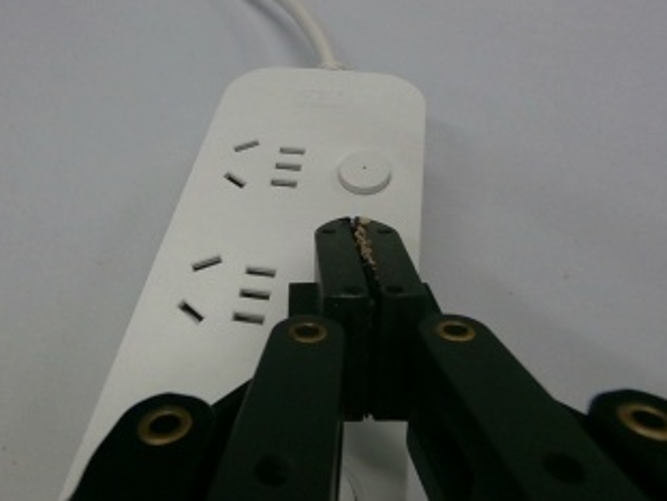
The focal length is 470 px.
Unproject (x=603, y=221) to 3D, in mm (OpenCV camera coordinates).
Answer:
(93, -10, 163)

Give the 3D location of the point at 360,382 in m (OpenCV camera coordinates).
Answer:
(0.004, 0.022, 0.079)

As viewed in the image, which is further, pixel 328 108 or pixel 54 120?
pixel 54 120

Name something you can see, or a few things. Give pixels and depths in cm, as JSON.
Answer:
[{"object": "round button", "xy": [366, 172], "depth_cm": 13.2}, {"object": "strip", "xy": [287, 219], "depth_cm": 12.5}]

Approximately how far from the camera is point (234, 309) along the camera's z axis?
110mm

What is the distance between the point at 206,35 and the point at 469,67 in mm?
134

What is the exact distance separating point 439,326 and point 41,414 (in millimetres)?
116

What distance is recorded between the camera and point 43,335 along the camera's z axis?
0.140m

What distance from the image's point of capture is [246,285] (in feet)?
0.372

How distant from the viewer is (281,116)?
0.149 metres

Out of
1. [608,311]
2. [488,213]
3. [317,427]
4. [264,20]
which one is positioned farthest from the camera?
[264,20]

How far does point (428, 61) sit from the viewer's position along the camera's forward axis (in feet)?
0.727

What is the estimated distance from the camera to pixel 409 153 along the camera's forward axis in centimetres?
13.9

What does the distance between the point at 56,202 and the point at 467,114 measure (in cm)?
16.8

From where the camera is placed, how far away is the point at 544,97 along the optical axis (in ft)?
0.669

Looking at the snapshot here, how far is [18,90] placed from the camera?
215 mm

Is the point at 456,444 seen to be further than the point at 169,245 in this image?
No

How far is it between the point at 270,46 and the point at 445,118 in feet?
0.322
